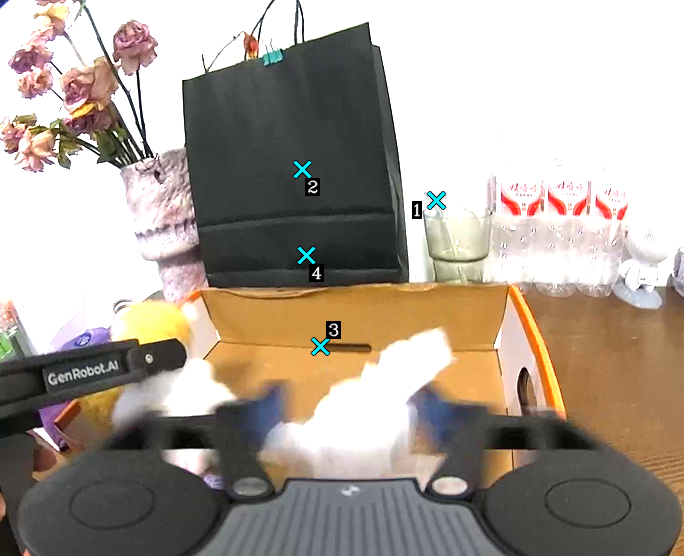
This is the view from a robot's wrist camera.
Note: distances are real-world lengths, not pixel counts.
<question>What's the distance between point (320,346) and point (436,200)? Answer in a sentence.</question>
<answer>The distance from point (320,346) to point (436,200) is 9.7 in.</answer>
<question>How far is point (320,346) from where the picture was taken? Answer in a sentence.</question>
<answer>The image puts point (320,346) at a depth of 13.9 in.</answer>
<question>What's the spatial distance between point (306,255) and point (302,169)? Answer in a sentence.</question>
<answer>In the real scene, point (306,255) and point (302,169) are separated by 3.9 in, point to point.</answer>
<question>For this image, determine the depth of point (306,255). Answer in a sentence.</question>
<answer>From the lens, point (306,255) is about 15.4 in away.</answer>
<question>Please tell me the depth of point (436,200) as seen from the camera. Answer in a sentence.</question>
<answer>By my estimate, point (436,200) is 17.2 in from the camera.</answer>
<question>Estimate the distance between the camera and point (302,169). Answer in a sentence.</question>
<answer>The image puts point (302,169) at a depth of 13.9 in.</answer>
